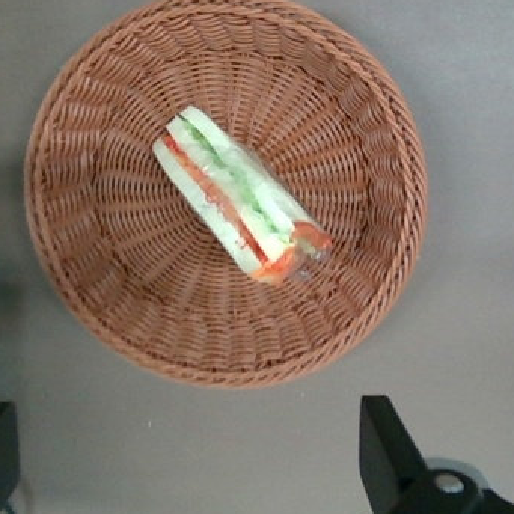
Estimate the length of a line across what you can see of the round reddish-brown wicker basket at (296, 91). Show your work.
Physical size ≈ 28.9 cm
Edge pixels: (26, 189), (425, 189)
Size in the image = 425 − 26 = 399 px
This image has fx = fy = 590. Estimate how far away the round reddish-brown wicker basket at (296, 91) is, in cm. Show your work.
Depth = focal length × physical size / size in the image = 590 × 28.9 / 399 = 42.7 cm
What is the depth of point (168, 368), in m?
0.450
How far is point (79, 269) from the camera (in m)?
0.455
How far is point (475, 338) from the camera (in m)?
0.495
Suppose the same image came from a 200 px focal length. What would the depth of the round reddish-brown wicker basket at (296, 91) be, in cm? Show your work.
Depth = focal length × physical size / size in the image = 200 × 28.9 / 399 = 14.5 cm
